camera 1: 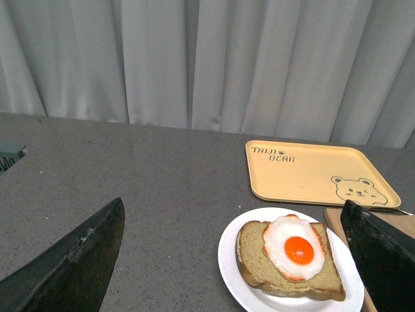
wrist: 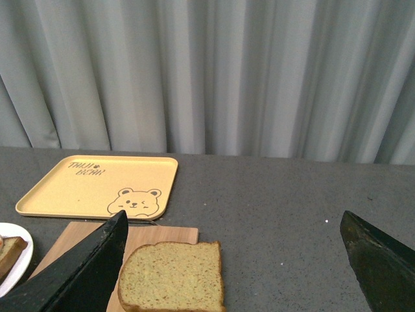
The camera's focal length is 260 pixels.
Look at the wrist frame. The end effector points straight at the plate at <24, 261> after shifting 29.0 centimeters left and 26.3 centimeters down.
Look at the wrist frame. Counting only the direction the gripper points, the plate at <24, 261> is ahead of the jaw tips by 18.4 centimeters.
